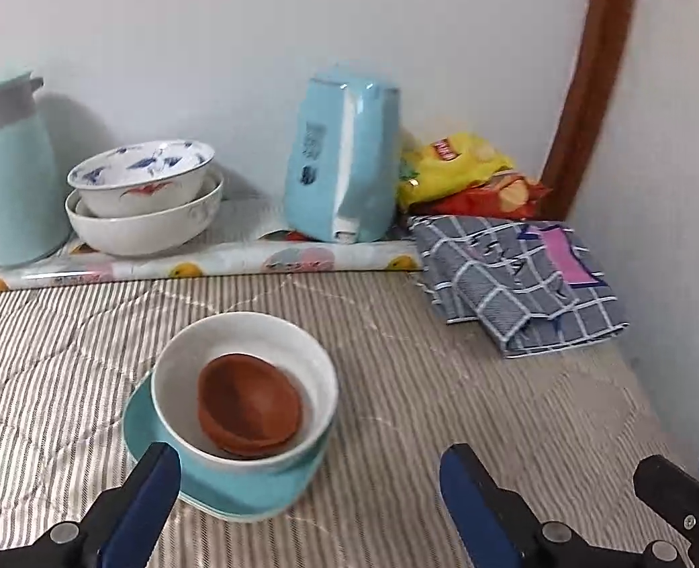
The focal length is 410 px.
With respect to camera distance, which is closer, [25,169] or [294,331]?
[294,331]

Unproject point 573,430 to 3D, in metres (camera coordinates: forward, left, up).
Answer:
(0.357, -0.232, -0.139)

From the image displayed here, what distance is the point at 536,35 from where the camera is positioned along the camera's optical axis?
0.542 m

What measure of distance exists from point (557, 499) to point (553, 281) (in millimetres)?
276

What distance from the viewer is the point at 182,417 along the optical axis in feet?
0.773

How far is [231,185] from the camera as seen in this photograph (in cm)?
59.1

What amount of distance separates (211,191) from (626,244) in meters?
0.641

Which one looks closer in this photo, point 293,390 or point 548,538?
point 548,538

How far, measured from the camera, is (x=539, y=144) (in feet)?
2.226

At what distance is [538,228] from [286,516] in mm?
479

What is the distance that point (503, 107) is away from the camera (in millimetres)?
620

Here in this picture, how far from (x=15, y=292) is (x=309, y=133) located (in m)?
0.398

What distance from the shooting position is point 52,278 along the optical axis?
0.379 metres

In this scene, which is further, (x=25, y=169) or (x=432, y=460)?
(x=25, y=169)

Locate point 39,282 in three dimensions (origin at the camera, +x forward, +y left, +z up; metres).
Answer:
(0.376, 0.350, 0.014)

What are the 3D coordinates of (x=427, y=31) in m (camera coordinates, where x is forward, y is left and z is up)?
(0.517, -0.120, 0.372)

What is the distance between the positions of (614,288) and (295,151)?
56.0 centimetres

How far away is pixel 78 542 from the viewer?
0.186 feet

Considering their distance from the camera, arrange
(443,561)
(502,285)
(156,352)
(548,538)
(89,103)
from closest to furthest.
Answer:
(548,538) < (443,561) < (156,352) < (502,285) < (89,103)

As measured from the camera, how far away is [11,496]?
20.8cm

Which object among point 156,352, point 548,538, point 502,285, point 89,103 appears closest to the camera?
point 548,538

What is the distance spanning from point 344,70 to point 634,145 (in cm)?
47.7

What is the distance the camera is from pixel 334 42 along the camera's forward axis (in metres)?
0.501
